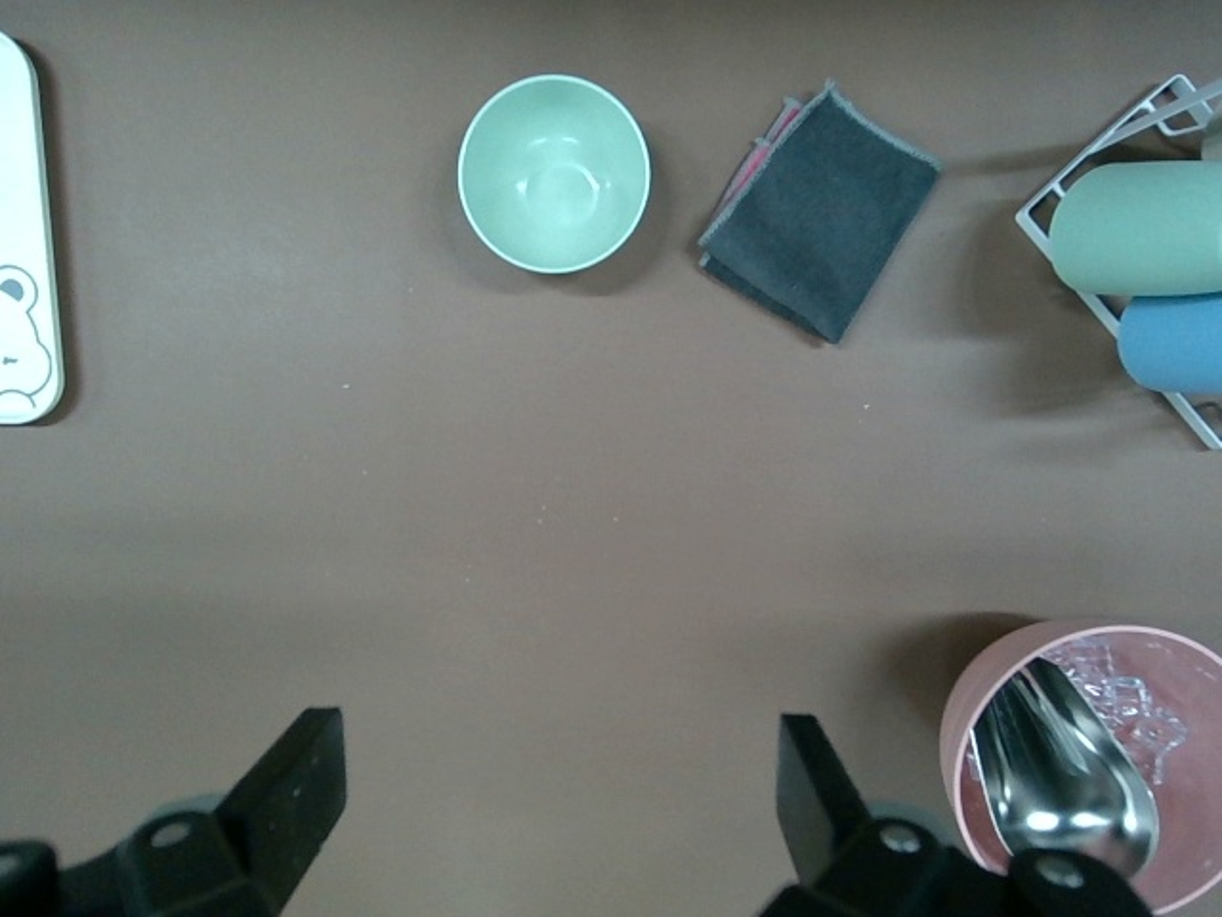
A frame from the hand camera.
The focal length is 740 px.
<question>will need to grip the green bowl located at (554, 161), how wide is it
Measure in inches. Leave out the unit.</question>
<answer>4.8</answer>
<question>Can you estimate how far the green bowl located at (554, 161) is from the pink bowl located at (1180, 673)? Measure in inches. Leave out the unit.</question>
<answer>21.5</answer>
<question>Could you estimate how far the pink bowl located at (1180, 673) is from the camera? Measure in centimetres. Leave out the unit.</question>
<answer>49.4</answer>
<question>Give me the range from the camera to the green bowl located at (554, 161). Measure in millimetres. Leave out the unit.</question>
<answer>498</answer>
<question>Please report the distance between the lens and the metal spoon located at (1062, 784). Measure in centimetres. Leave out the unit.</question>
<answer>48.5</answer>
